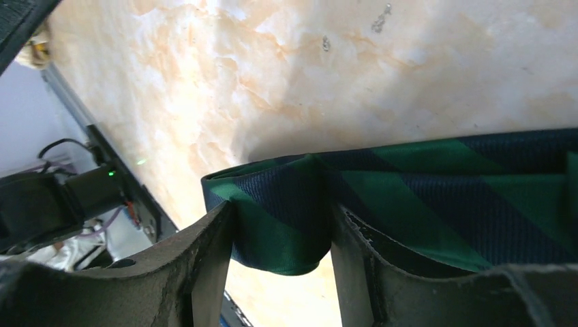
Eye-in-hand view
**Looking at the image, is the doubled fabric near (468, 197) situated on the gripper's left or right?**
I'd say right.

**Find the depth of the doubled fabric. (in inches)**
3.7 in or so.

